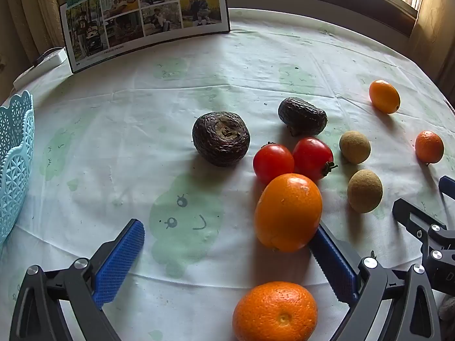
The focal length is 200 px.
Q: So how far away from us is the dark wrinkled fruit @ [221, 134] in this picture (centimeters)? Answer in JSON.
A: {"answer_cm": 13}
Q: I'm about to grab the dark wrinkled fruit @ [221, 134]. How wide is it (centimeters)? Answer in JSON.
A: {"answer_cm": 4}
